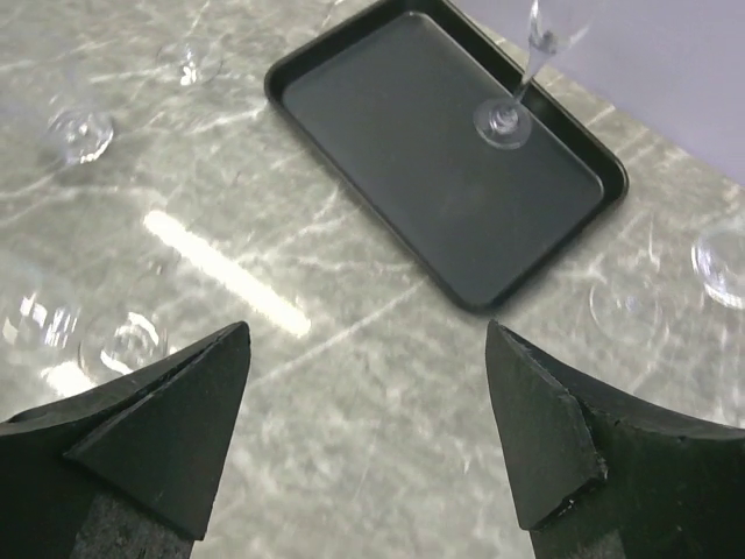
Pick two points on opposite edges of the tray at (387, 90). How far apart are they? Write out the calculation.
True size: about 33.5 cm
Edge pixels: (344, 22), (555, 252)
Size in the image = sqrt((555 - 344)^2 + (252 - 22)^2) = 312 px
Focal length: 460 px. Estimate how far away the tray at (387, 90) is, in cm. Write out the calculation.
Depth = focal length * true size / size in the image = 460 * 33.5 / 312 = 49.4 cm
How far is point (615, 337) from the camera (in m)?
0.44
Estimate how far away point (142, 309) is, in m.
0.41
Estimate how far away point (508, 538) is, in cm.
38.1
